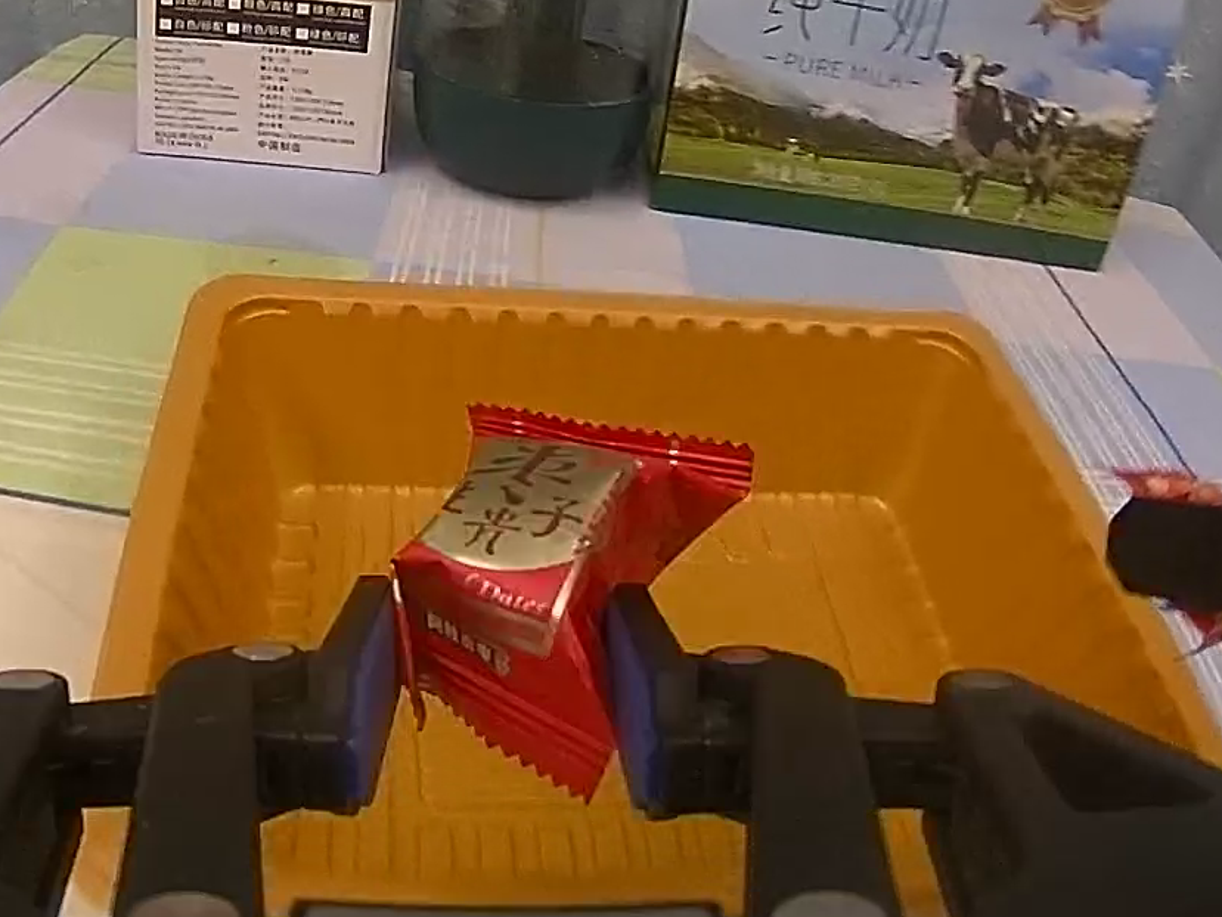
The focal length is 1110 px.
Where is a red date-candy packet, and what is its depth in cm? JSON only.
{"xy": [523, 585], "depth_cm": 13.7}
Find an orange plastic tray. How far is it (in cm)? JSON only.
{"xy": [1024, 437], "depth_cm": 32.0}
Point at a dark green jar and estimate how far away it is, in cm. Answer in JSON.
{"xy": [537, 39], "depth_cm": 51.0}
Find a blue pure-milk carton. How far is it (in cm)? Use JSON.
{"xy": [921, 53], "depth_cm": 51.4}
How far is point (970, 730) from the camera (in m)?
0.08
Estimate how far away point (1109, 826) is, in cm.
6.4
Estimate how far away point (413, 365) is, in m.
0.35
